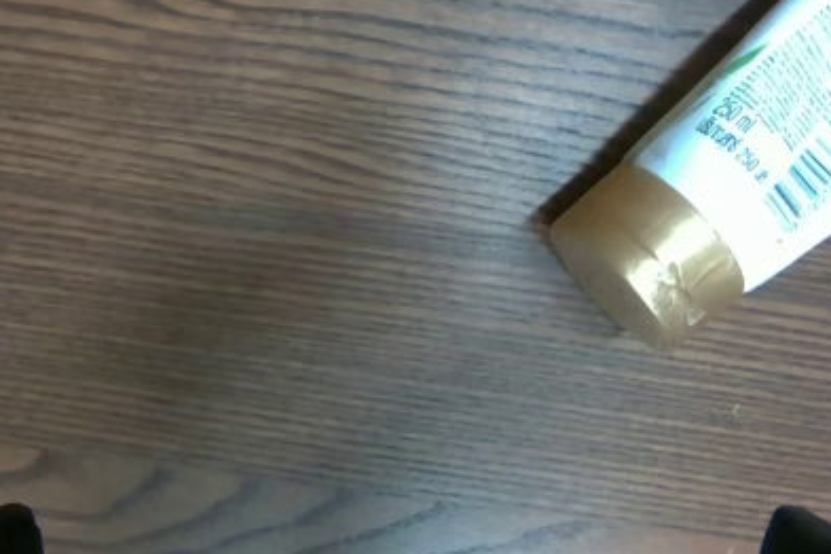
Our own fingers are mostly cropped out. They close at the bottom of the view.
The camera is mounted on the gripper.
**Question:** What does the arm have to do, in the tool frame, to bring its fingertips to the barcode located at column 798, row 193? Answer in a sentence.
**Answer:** The fingertips will meet the barcode located at column 798, row 193 after a gripper-frame move of 10.2 centimetres to the right, 2.2 centimetres up and 9.4 centimetres forward.

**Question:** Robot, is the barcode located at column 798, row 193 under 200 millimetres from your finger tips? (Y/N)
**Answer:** Y.

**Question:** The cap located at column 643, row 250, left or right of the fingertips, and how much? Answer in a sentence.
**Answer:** Compared with the fingertips, the cap located at column 643, row 250 sits off to the side by 6.4 centimetres to the right.

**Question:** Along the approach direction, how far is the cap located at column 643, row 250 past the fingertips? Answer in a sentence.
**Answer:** The gripper's remaining advance to be level with the cap located at column 643, row 250 is 9.0 centimetres.

